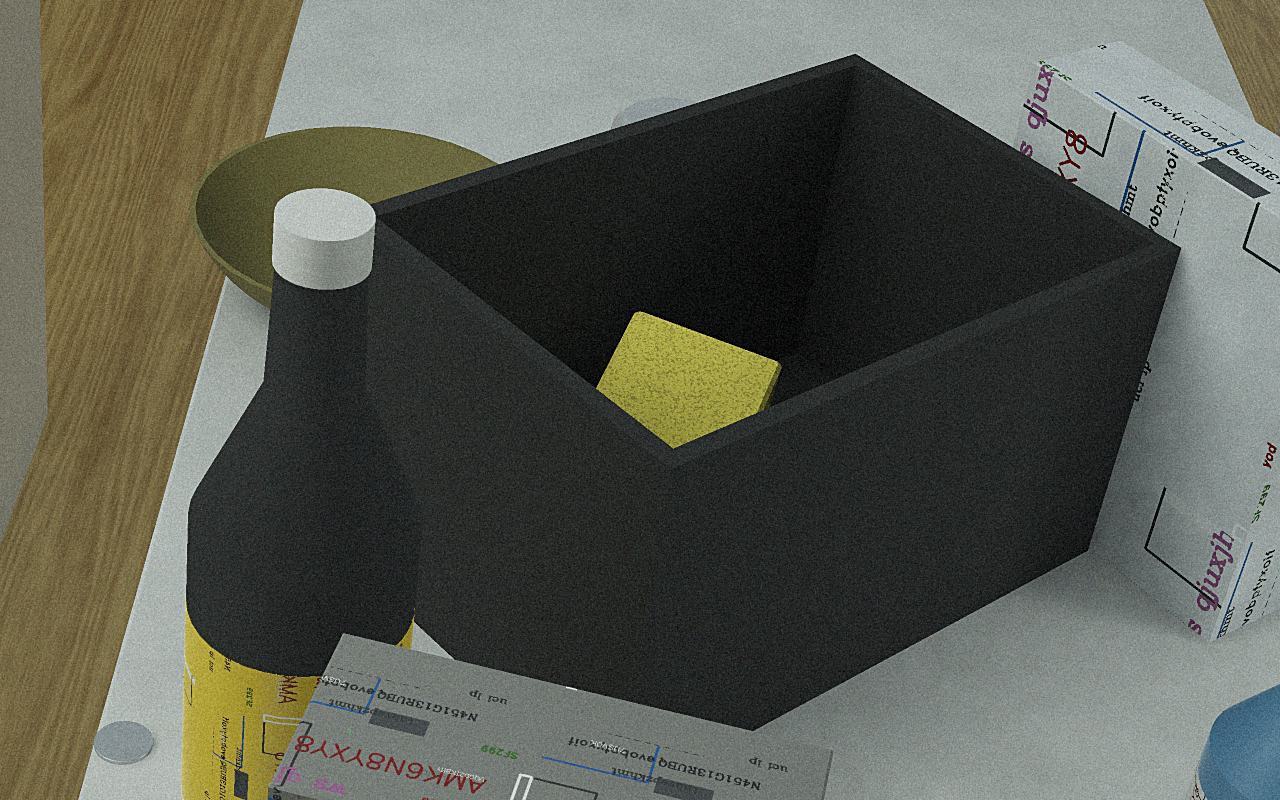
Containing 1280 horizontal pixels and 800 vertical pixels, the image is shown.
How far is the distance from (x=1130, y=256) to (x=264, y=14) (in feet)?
8.517

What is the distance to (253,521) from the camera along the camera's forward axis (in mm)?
733

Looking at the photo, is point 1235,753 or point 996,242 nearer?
point 1235,753

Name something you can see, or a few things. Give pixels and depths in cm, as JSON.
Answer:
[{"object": "coin", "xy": [123, 742], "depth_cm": 92.7}]

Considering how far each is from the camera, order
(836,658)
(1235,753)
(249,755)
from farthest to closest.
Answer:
(836,658) > (1235,753) > (249,755)

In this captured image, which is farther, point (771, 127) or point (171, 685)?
point (771, 127)

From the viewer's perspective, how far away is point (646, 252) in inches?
42.75

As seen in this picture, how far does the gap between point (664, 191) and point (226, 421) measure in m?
0.235

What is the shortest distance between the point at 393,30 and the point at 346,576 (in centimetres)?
77.6

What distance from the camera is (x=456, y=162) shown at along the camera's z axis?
4.135 ft

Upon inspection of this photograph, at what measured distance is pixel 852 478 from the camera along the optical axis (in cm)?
93.0

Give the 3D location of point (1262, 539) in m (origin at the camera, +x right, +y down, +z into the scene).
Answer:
(0.277, 0.062, 1.045)

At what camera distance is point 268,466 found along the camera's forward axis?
728 mm

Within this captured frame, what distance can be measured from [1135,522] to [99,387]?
5.813 feet

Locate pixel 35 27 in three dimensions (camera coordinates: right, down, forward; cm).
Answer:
(-59.1, -36.4, 229.7)

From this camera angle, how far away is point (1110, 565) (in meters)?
1.108

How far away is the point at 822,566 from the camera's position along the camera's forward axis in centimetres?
95.0

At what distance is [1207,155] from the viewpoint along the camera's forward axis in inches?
39.70
